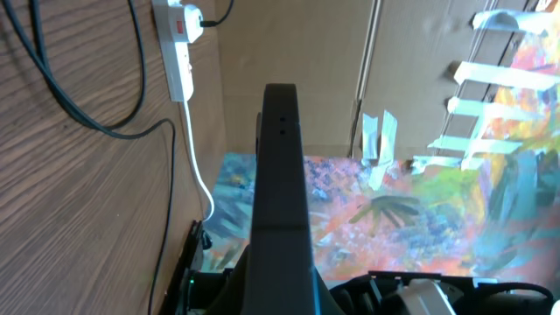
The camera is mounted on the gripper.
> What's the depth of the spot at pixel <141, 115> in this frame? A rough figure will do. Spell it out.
Thirty-eight centimetres.
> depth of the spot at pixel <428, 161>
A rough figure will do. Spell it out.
One hundred five centimetres.
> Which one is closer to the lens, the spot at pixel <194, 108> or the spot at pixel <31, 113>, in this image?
The spot at pixel <31, 113>.
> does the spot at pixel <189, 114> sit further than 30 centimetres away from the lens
Yep.
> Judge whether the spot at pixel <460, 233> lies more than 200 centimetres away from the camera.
Nope.
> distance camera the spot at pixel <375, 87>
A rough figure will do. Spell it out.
Ninety centimetres.
